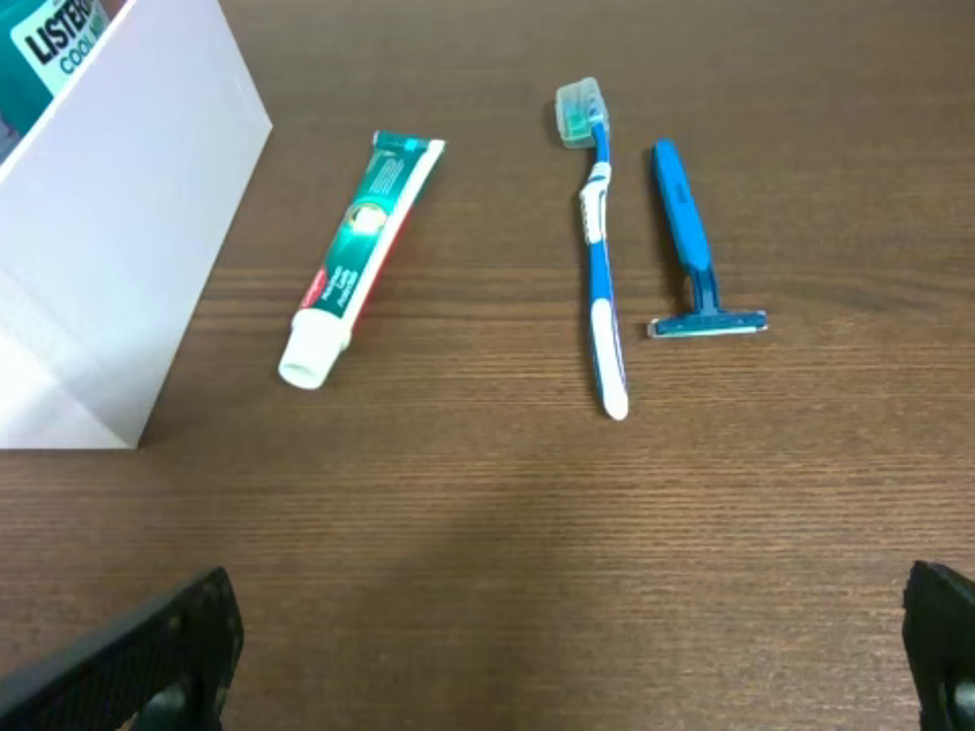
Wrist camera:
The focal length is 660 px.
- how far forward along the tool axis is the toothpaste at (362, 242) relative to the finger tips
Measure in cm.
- Roughly 19.2 centimeters.
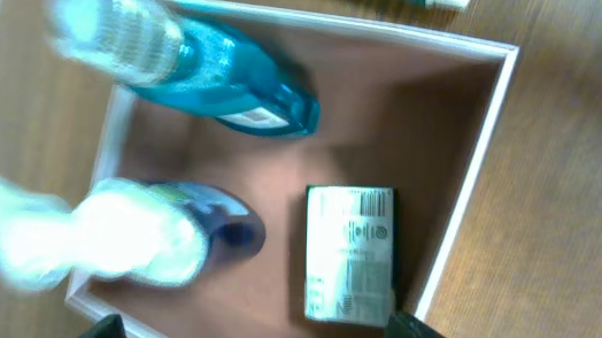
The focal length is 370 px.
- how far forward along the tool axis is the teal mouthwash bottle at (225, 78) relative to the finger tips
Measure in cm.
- Roughly 8.5 centimeters.
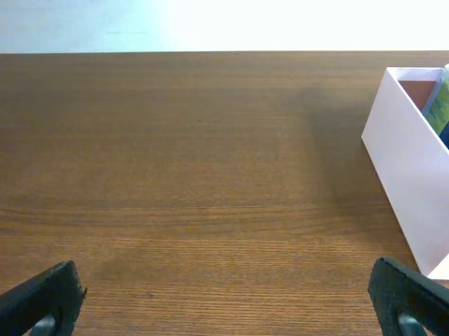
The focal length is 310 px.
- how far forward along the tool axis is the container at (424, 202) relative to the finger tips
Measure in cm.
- Roughly 13.9 centimeters.
